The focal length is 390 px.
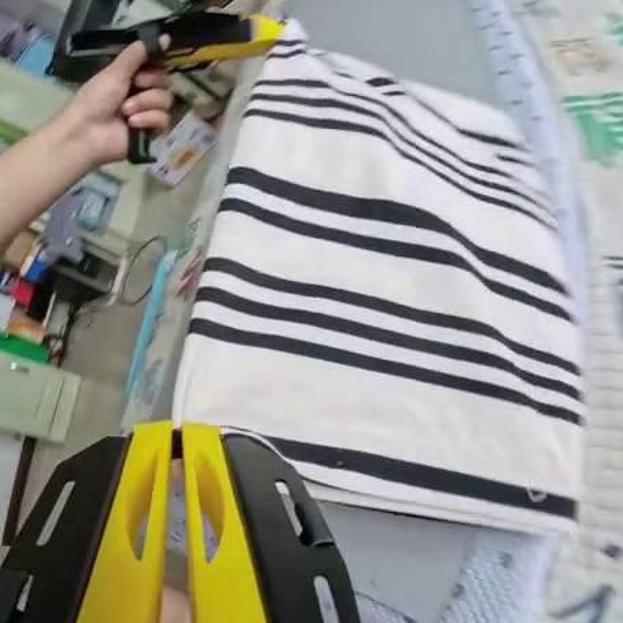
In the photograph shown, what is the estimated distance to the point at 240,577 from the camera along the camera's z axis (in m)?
0.061

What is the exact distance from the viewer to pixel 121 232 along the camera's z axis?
7.563 feet

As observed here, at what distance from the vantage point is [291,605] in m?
0.057

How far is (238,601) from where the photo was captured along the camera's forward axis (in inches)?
2.19

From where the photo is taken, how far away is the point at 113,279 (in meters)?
2.119

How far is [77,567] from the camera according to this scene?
5.1 cm

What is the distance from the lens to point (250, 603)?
0.056 metres

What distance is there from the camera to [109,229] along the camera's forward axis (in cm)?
223.5
